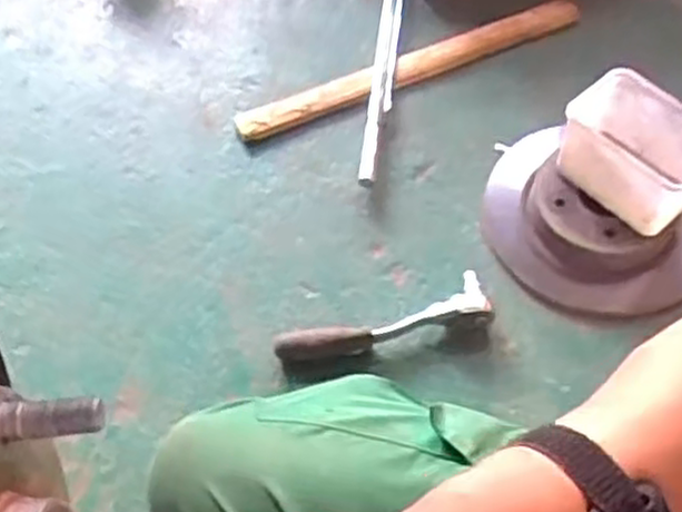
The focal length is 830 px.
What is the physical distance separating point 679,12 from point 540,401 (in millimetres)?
667

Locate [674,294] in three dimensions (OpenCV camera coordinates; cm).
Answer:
(38.1, 4.4, 97.2)

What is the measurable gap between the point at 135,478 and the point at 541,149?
62.5cm

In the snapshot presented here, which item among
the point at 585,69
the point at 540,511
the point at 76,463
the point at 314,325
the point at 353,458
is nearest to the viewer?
the point at 540,511

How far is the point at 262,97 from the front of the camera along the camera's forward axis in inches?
44.38

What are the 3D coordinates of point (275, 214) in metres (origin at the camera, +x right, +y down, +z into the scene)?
(-0.082, -0.052, 1.033)

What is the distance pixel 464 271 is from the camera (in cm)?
97.5

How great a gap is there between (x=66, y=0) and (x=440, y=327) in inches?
30.50

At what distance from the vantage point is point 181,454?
0.636 m

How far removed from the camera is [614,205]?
954mm

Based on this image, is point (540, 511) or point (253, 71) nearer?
point (540, 511)

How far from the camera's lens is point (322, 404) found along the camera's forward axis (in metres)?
0.639

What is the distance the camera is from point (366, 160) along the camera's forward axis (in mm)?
1038

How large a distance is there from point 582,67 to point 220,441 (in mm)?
809

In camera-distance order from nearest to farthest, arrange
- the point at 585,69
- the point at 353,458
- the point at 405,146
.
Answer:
the point at 353,458
the point at 405,146
the point at 585,69

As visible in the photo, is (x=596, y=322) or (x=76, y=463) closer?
(x=76, y=463)

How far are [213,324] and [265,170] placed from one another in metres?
0.220

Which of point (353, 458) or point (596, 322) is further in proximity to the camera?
point (596, 322)

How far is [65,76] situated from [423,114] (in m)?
0.502

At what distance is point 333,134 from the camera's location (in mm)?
1083

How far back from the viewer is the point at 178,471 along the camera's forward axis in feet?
2.052

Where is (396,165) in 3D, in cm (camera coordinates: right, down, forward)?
(6.9, -11.3, 104.7)

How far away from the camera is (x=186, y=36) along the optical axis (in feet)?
3.827
